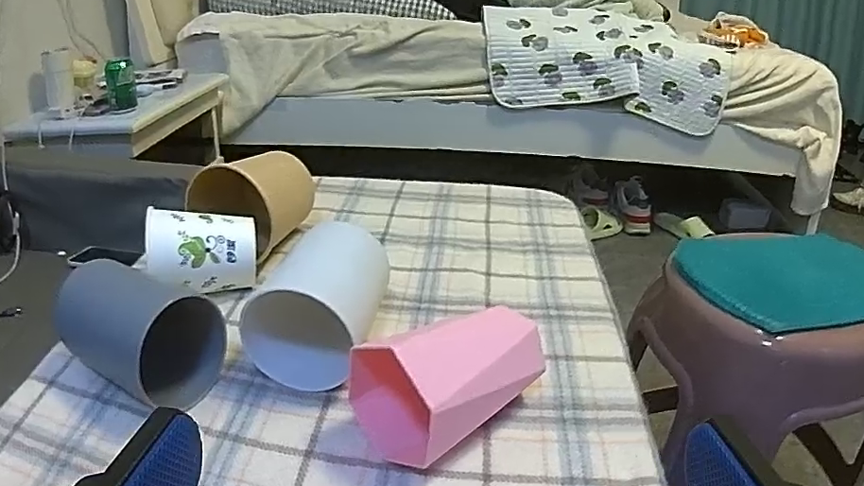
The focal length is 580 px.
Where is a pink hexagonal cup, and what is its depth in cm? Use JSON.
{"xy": [427, 386], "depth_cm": 25.8}
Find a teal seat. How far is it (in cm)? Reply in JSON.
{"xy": [779, 283], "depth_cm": 54.6}
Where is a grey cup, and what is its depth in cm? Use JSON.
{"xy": [117, 318], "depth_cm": 28.2}
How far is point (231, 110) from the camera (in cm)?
151.2
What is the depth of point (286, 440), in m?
0.295
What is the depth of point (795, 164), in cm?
149.3
